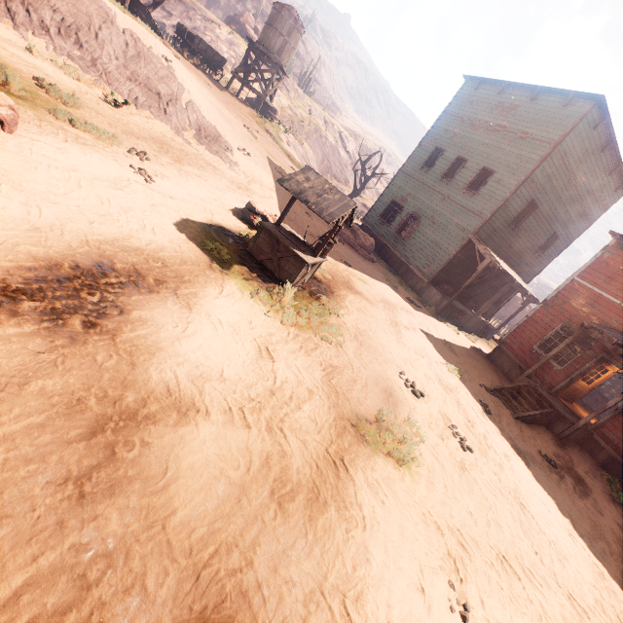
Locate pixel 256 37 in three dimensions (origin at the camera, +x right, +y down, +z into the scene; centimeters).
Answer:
(-699, -3480, 3956)

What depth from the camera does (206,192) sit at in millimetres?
9242

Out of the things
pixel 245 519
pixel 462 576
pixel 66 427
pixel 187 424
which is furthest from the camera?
pixel 462 576

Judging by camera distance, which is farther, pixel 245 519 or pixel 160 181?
pixel 160 181

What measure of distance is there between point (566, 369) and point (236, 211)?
45.2 ft

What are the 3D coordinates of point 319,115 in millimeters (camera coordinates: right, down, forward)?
(1147, -27195, 43188)

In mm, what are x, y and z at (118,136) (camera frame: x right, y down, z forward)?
(-4948, -4474, 7977)

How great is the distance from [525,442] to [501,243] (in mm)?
11977

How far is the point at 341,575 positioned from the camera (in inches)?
109

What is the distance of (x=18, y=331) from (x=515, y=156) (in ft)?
63.6

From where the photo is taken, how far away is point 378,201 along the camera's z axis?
21.9 m

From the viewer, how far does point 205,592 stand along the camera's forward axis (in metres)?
2.18

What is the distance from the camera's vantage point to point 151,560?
7.11 ft

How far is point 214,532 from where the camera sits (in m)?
2.50

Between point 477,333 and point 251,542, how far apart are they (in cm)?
1919

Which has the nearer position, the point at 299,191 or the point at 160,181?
the point at 299,191

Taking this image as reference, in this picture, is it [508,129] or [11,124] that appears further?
[508,129]

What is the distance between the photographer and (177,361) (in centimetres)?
365

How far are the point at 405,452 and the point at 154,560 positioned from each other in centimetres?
360

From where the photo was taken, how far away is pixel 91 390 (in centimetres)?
281

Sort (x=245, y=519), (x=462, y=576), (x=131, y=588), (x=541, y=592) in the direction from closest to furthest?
(x=131, y=588) → (x=245, y=519) → (x=462, y=576) → (x=541, y=592)

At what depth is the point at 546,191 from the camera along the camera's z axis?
15648mm

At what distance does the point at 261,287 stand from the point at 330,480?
404 centimetres
